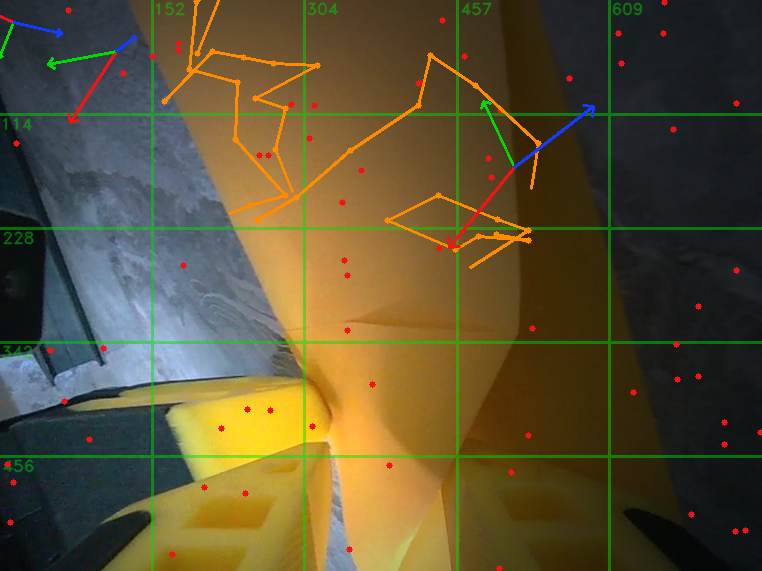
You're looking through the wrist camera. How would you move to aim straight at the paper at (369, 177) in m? left: 0.003 m; up: 0.052 m
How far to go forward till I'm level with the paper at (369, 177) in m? 0.021 m
